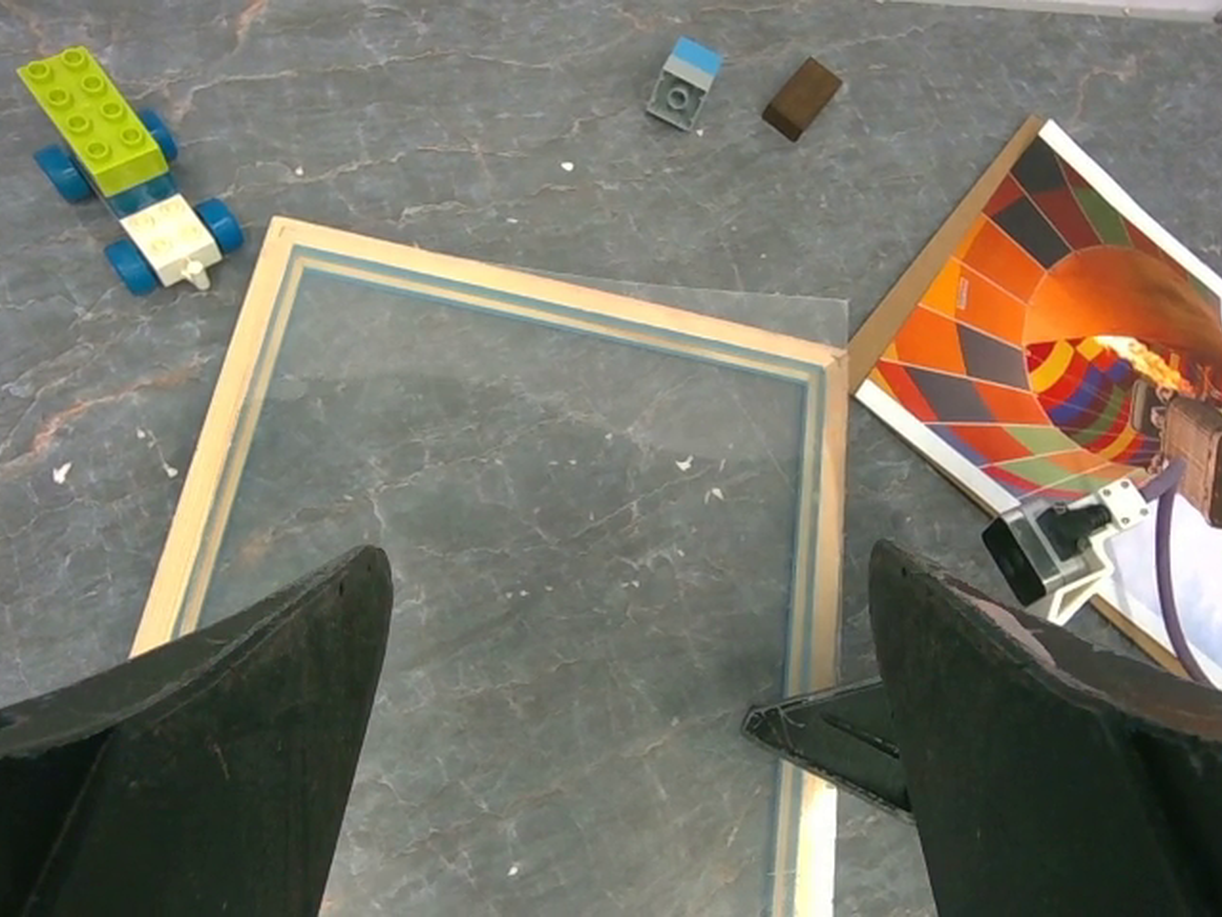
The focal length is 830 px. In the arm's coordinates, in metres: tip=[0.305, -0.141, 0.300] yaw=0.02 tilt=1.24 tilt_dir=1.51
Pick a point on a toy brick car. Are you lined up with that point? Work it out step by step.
Toy brick car: pixel (121, 151)
Where the gripper would land if lowered straight down: (498, 693)
Error right in the image: about -0.191 m
Error up in the image: about 0.233 m
Image right, in the arm's axes = (cos(yaw), sin(yaw)) = (cos(0.02), sin(0.02)) = (1.000, 0.020)
Image up, in the arm's axes = (-sin(yaw), cos(yaw)) = (-0.020, 1.000)
Move = error right * image right + error up * image up = -0.191 * (1.000, 0.020) + 0.233 * (-0.020, 1.000) = (-0.196, 0.229) m
New position = tip + move = (0.305, -0.141) + (-0.196, 0.229) = (0.109, 0.088) m
Length of the move = sqrt((-0.196)^2 + 0.229^2) = 0.301 m
Lined up (within 0.02 m)? 0.301 >= 0.02, so no
